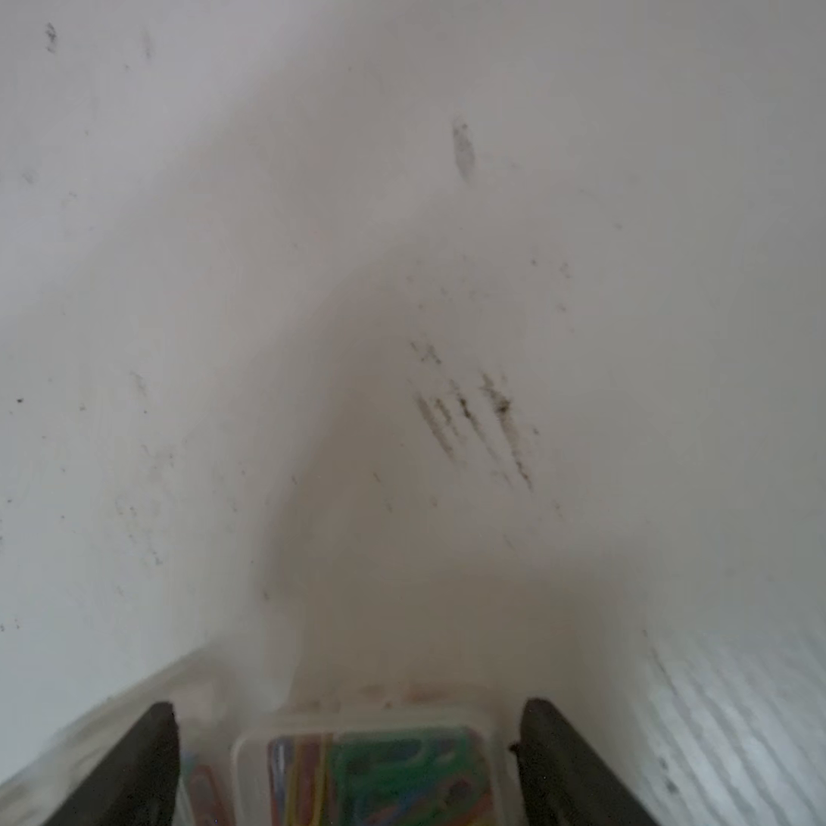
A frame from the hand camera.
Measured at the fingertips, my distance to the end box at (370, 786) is 1.2 centimeters.
